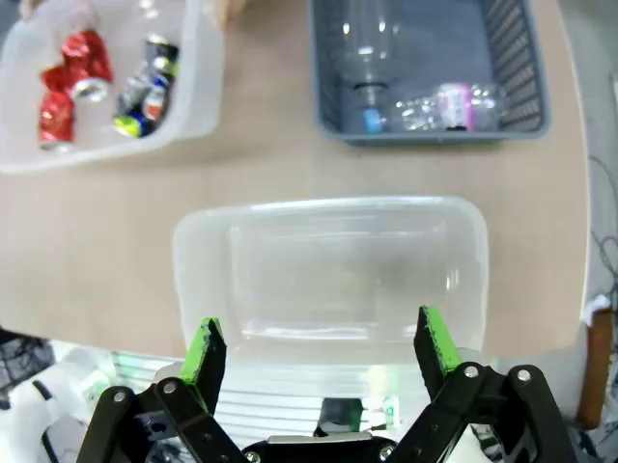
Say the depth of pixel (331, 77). About 355 mm.
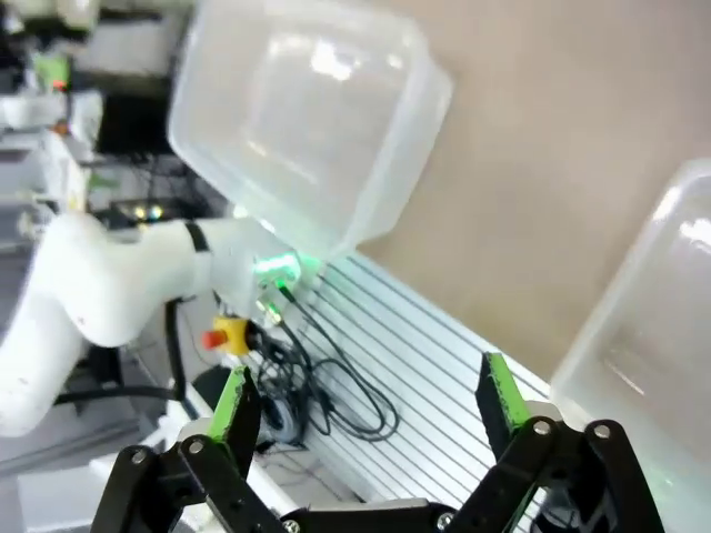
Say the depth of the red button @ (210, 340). About 784 mm.
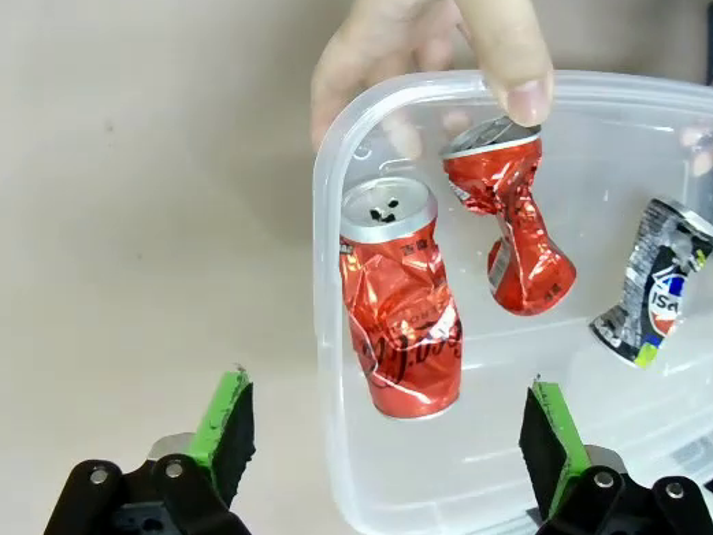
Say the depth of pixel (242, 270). About 348 mm.
